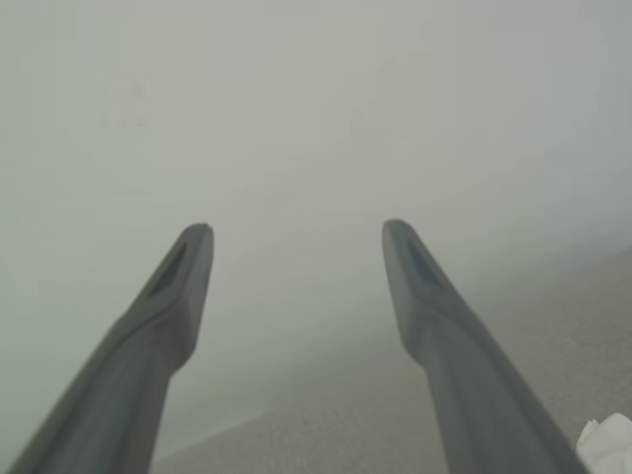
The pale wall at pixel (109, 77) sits 16.1 in from the camera.
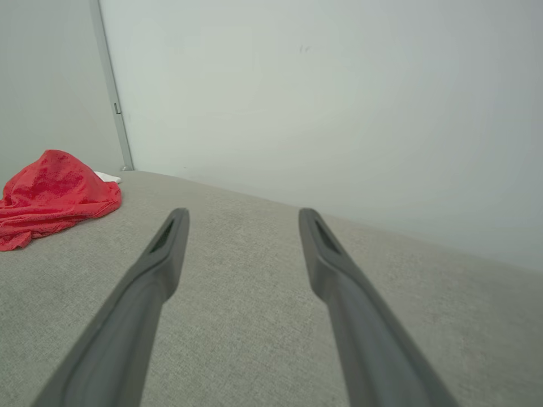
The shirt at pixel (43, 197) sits 15.9 in from the camera.
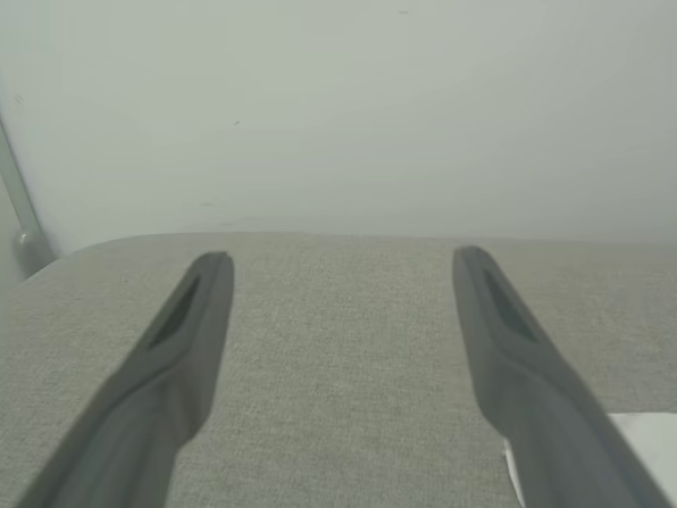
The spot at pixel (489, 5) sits 21.5 in from the camera.
